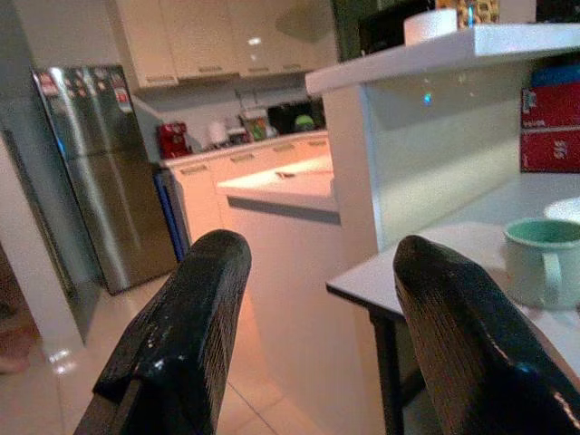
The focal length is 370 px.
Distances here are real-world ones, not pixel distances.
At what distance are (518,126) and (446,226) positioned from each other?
43.5 cm

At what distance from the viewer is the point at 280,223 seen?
0.89m

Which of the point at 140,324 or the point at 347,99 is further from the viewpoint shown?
the point at 347,99

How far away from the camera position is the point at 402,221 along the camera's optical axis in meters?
0.69

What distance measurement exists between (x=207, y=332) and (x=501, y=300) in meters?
0.05

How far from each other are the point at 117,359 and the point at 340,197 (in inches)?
26.15

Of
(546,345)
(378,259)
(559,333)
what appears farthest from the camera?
(378,259)

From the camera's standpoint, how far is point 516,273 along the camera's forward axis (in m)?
0.42

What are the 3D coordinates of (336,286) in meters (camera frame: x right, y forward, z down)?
(0.063, 0.541, 0.102)

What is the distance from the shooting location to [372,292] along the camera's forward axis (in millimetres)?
497

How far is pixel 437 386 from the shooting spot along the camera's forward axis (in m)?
0.08

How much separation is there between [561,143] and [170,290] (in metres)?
1.01

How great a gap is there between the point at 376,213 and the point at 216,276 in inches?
23.55

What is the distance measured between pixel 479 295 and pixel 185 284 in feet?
0.18

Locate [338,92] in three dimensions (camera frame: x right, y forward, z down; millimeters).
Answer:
(77, 627, -210)

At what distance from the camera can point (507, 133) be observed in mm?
880

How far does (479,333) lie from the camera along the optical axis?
62 millimetres

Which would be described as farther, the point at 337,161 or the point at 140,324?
the point at 337,161

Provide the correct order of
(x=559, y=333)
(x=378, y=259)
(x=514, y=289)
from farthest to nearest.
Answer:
(x=378, y=259), (x=514, y=289), (x=559, y=333)

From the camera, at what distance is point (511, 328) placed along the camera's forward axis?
0.201 ft

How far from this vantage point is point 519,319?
63 millimetres

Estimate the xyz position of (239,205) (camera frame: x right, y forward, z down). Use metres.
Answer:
(-0.146, 1.015, -0.032)

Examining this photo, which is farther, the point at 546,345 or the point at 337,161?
the point at 337,161
